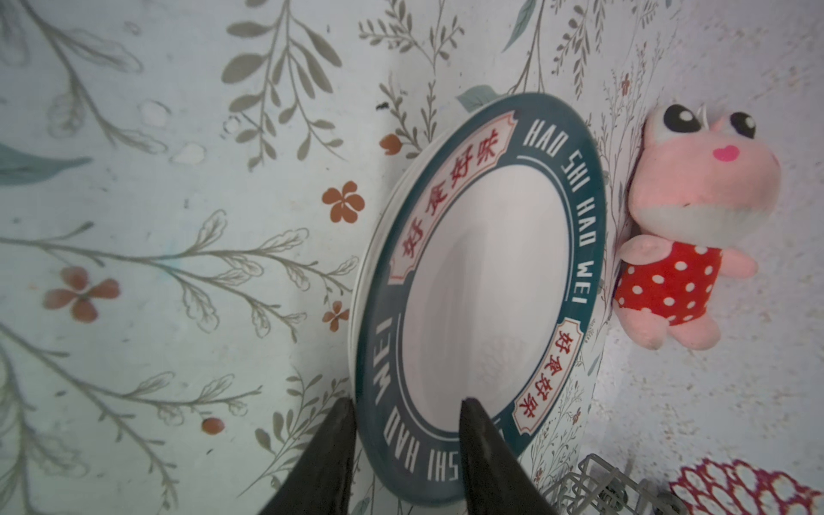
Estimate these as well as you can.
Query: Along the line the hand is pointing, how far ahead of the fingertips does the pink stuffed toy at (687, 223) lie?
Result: 0.162 metres
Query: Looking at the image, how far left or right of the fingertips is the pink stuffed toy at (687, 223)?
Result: right by 0.238 metres
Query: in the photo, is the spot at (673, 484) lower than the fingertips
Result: yes
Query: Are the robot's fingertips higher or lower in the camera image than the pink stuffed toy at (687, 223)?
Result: lower
